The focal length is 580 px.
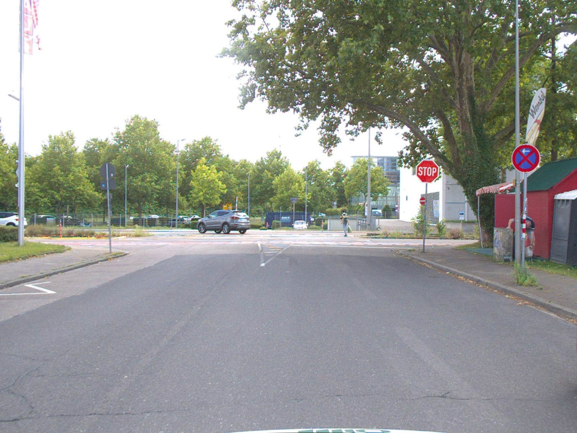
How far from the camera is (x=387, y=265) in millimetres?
17623

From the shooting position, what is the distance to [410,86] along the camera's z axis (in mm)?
33715

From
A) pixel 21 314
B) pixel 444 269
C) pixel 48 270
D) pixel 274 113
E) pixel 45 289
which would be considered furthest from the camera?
pixel 274 113

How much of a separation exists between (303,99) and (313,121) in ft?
3.42

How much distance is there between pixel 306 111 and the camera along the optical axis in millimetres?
26029

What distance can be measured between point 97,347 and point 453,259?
14130 mm

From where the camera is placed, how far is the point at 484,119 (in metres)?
27.0

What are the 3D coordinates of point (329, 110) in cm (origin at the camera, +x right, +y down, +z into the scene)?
(209, -506, 2924)

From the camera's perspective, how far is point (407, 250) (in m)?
24.5

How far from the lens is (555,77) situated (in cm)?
2600

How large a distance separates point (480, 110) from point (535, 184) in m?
5.87

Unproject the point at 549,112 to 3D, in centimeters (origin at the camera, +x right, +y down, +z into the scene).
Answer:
(1079, -411, 2361)

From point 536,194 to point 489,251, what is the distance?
301 cm

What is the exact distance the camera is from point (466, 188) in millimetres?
24303

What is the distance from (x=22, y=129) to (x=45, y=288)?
11.4 m

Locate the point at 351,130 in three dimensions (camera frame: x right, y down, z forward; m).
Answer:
(3.10, -4.02, 28.30)

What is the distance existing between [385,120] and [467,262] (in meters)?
12.3

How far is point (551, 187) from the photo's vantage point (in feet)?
56.9

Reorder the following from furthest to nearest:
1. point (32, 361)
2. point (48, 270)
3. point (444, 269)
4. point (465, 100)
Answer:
1. point (465, 100)
2. point (444, 269)
3. point (48, 270)
4. point (32, 361)

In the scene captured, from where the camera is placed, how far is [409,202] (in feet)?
253

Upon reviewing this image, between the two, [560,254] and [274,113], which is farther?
[274,113]

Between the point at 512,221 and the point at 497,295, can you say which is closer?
the point at 497,295

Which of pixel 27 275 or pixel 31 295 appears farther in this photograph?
pixel 27 275
